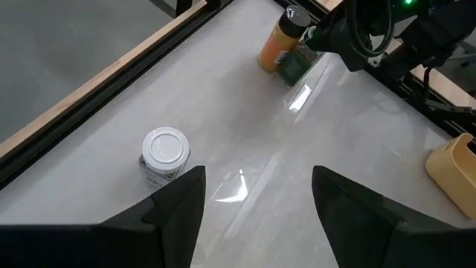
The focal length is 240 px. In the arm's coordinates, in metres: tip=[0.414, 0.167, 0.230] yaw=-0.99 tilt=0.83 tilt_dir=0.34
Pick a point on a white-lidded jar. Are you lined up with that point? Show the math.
White-lidded jar: pixel (165, 152)
Going straight down, the gripper lands at: (201, 227)
Offset right in the image ≈ -0.051 m
Offset up in the image ≈ 0.056 m
Image right, in the arm's axes = (cos(yaw), sin(yaw)) = (cos(-0.99), sin(-0.99)) = (0.549, -0.836)
Image up, in the arm's axes = (-sin(yaw), cos(yaw)) = (0.836, 0.549)
Move = offset right × image right + offset up × image up = -0.051 × (0.549, -0.836) + 0.056 × (0.836, 0.549) = (0.019, 0.073) m
Target = tip + move = (0.414, 0.167) + (0.019, 0.073) = (0.433, 0.240) m
Distance to move = √(0.019² + 0.073²) = 0.075 m
Lined up (within 0.02 m)? 0.075 ≥ 0.02, so no
